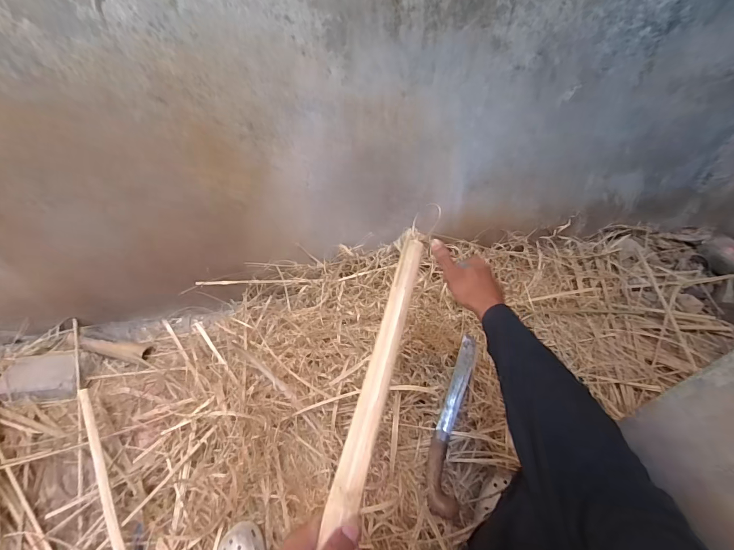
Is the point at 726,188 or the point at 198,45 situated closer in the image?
the point at 198,45

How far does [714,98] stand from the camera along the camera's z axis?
2.509ft

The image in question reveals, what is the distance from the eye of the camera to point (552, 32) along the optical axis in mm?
629

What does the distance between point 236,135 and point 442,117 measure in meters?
0.40

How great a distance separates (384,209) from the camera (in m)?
0.90

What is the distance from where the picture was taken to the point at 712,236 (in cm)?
105.5

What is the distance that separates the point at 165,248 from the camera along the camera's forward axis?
89.4cm

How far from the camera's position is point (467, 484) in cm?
73.7

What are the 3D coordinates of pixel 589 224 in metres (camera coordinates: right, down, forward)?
(0.637, -0.144, 1.044)

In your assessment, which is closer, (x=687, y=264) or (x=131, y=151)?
(x=131, y=151)

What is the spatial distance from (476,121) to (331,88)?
0.30 meters

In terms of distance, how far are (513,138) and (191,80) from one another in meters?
0.64

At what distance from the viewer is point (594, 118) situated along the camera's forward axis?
776 mm

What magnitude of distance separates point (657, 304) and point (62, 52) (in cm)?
134.2

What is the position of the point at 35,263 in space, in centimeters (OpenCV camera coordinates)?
(-78.6, -2.8, 86.5)

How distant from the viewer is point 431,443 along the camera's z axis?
72.9cm

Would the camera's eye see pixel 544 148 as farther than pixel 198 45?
Yes

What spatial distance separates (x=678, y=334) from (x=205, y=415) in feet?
3.77

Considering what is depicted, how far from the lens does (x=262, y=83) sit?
0.63m

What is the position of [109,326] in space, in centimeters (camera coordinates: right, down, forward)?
(-77.2, 15.4, 109.6)

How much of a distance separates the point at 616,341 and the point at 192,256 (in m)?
1.09

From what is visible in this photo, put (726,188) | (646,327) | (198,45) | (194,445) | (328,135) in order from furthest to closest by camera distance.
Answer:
1. (726,188)
2. (646,327)
3. (194,445)
4. (328,135)
5. (198,45)

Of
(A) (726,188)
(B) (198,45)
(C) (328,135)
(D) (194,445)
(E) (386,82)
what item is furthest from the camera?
(A) (726,188)
